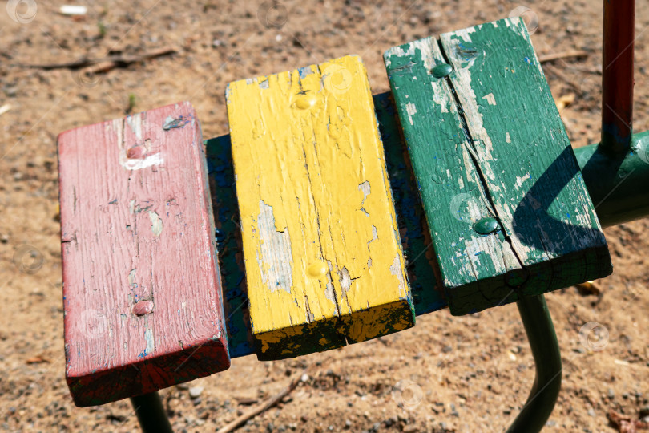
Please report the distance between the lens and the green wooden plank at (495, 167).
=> 0.675 metres.
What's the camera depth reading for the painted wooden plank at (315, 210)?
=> 0.683 metres.
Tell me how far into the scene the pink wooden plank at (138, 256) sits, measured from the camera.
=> 0.687 metres.
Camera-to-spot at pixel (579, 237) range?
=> 0.640 metres.
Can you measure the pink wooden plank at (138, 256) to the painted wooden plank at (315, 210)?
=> 0.133 metres.
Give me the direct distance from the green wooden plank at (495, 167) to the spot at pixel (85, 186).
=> 0.314 metres.
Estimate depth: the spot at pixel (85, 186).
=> 0.733 metres.
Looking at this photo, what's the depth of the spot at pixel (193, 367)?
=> 0.660 metres.
